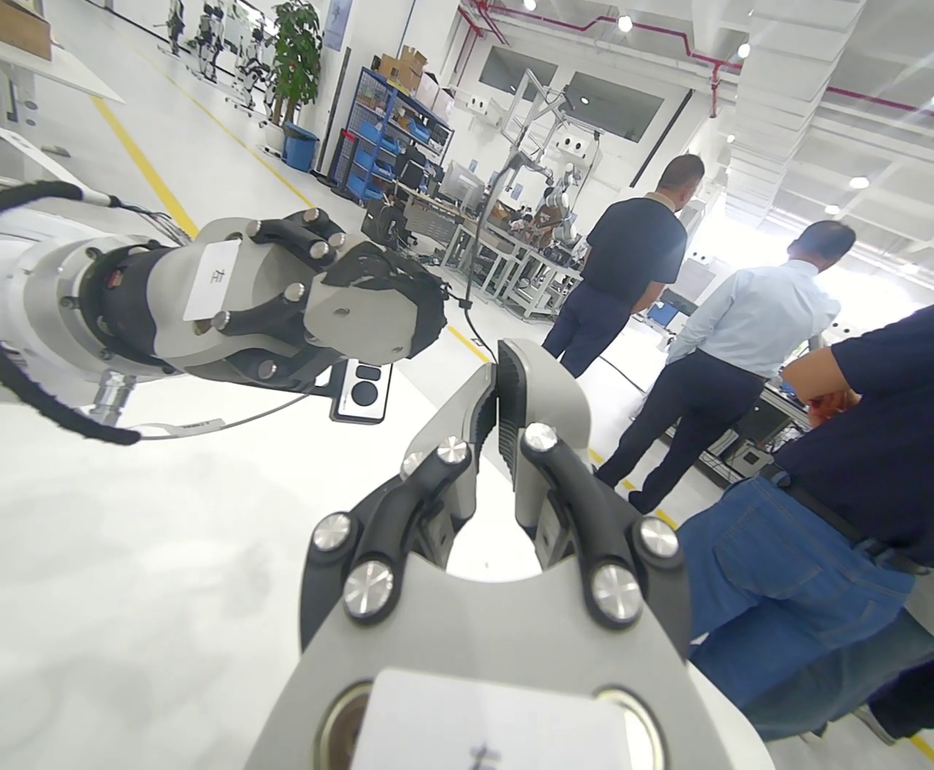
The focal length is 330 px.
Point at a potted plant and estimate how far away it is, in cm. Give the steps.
Position in the image: (296, 68)
Edge pixels: (272, 74), (319, 77)
Size in pixels = √((319 − 272)² + (77 − 74)²) = 47 px
Real size ≈ 60.9 cm
Depth = focal length × real size ÷ size in pixels = 330 × 60.9 ÷ 47 = 427.6 cm
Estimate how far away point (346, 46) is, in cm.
392.7
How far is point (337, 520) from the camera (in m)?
0.072
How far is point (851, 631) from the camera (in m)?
0.619
